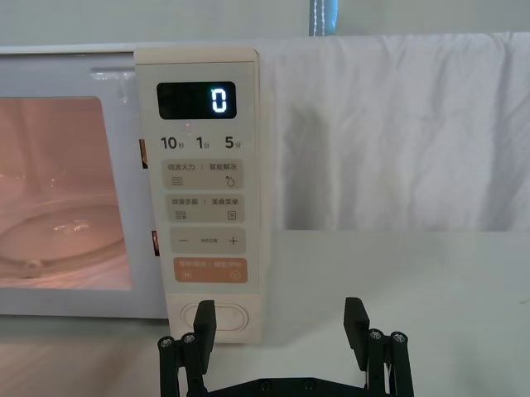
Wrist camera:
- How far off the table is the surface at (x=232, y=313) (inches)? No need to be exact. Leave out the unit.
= 2
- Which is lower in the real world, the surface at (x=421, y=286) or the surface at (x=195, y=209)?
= surface at (x=421, y=286)
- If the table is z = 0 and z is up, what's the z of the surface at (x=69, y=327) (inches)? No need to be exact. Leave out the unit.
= 0
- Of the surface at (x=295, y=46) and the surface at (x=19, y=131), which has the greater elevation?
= surface at (x=295, y=46)
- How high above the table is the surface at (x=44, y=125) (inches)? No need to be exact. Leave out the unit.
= 6
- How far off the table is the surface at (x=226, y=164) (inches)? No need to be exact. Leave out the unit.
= 7
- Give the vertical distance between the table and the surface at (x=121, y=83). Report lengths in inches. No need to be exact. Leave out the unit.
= 9
